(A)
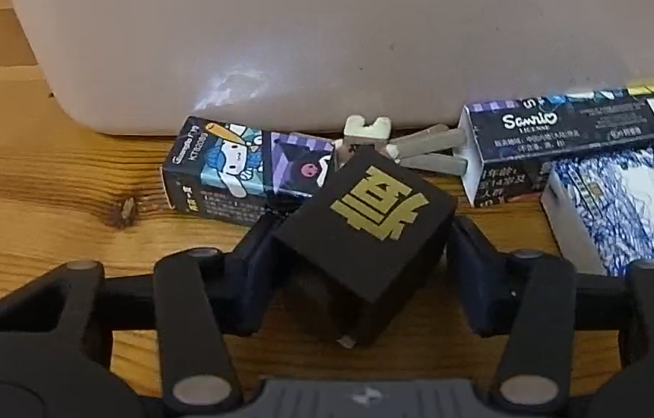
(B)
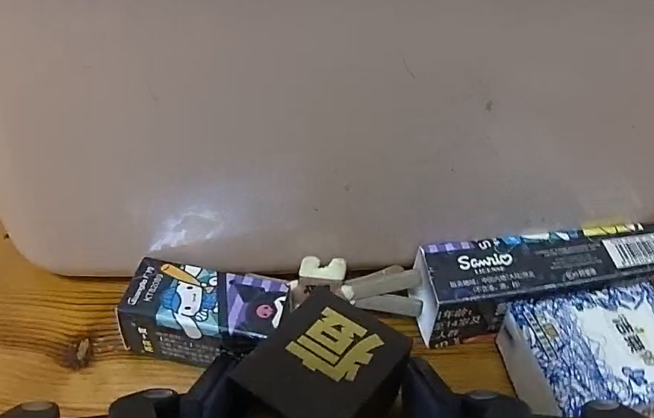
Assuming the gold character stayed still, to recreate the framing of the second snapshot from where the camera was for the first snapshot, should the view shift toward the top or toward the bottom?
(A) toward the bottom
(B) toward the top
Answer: B
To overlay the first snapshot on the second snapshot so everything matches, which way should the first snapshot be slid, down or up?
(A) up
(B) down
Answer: B
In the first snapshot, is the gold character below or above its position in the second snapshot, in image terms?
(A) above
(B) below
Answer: A
